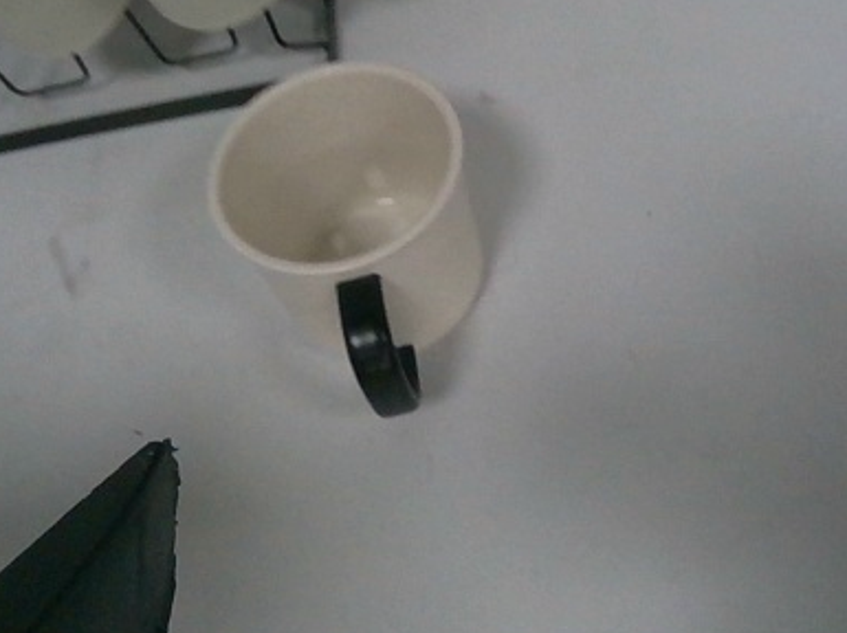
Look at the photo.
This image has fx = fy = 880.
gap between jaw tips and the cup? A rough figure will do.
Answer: 31 cm.
